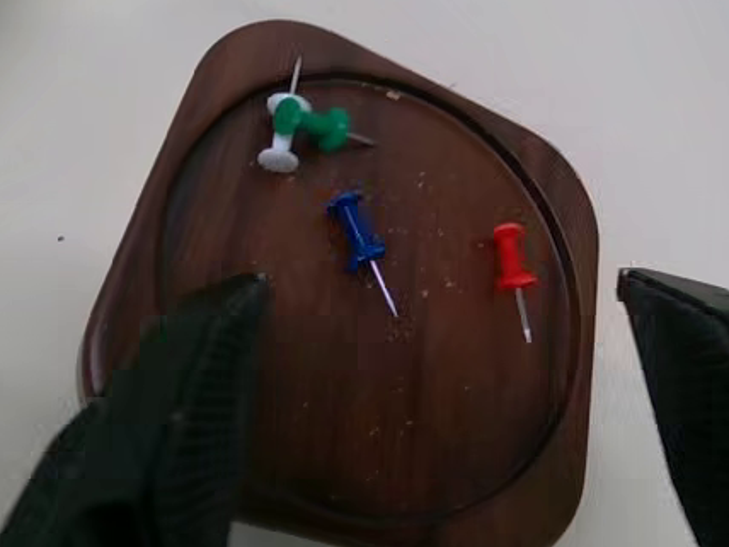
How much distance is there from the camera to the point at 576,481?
0.438 feet

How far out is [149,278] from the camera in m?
0.108

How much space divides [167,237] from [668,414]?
0.263 feet

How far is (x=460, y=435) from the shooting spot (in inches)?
4.96

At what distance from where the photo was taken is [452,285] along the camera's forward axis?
136 millimetres

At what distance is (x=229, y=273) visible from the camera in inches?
4.50

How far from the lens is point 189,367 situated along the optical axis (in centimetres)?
7.1

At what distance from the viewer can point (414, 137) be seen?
0.473 ft

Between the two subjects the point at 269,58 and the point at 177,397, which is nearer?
the point at 177,397

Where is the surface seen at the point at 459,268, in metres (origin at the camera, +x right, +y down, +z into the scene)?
(0.019, -0.001, 0.138)

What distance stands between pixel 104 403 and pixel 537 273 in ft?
0.338

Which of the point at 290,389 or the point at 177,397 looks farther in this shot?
the point at 290,389

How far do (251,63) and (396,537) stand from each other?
0.091 meters

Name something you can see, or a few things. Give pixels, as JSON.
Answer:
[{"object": "wooden tray", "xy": [264, 421]}]

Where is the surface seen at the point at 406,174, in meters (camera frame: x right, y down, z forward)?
(0.009, -0.021, 0.139)

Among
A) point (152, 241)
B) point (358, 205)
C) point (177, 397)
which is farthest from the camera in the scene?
point (358, 205)

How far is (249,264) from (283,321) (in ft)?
0.038

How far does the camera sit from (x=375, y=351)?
12.4 cm
